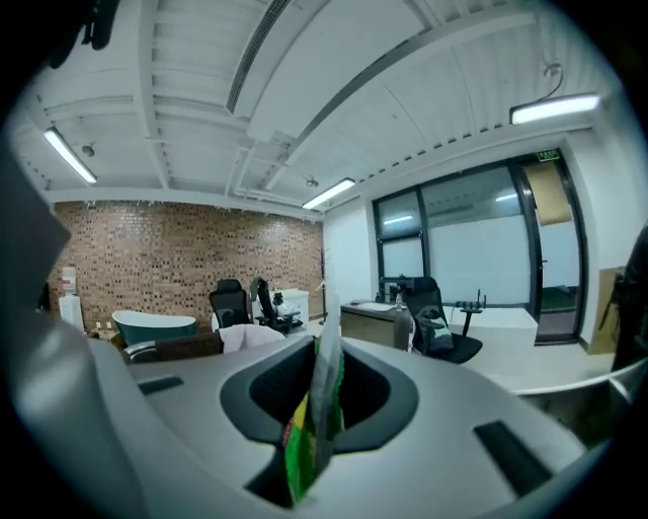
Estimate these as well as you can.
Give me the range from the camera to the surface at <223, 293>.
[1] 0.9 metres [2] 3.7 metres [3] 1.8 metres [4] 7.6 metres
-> [3]
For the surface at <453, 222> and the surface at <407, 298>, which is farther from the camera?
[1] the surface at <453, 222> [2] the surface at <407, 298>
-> [1]
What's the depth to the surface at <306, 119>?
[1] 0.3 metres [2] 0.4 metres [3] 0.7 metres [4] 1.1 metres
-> [4]
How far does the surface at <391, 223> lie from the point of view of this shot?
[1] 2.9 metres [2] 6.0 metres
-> [1]
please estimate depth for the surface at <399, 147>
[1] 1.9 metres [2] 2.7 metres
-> [1]
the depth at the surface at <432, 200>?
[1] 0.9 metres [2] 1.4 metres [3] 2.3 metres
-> [3]
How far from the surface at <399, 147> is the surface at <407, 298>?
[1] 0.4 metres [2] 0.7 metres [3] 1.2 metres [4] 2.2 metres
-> [4]
